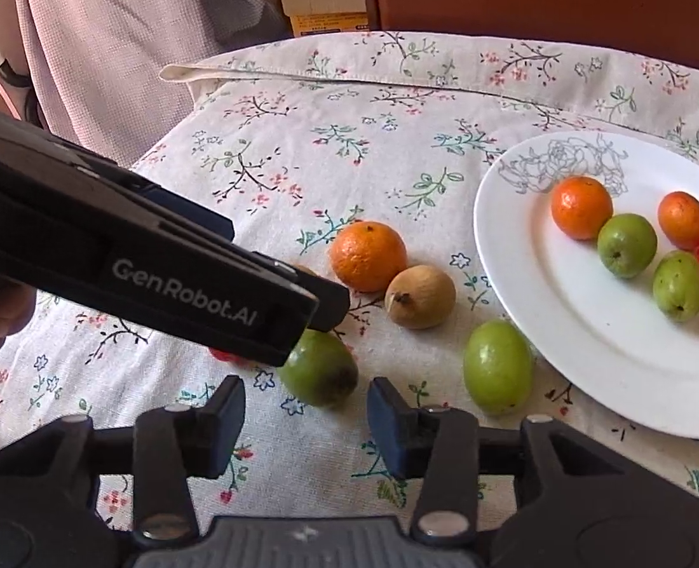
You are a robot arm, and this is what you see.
Compute the depth of the spot at pixel (610, 222) in camera coordinates. Measure in millimetres. A rough figure will do. Leave out the unit.
196
What's the extra depth of the spot at pixel (363, 280) beyond the spot at pixel (290, 331)? Measure in millimetres. A rough figure will do. Leave out the unit.
91
Who's farther from the camera here, the spot at pixel (485, 184) or the spot at pixel (101, 40)?
spot at pixel (101, 40)
Estimate the distance that separates the spot at pixel (484, 79) and the spot at pixel (610, 222). Measure in millimetres. A rough figure will do. Leave out the unit.
183
Estimate the real-world distance between the spot at pixel (321, 112) and the spot at pixel (485, 184). Measure in millimetres. A rough figure will do. Leave out the unit.
155
Range to the spot at pixel (321, 112)? Measure in millimetres. A rough figure will do. Leave out the unit.
334
For this image, determine the depth of the spot at pixel (484, 79). Measure in millimetres. A rough figure will do. Leave out the unit.
328
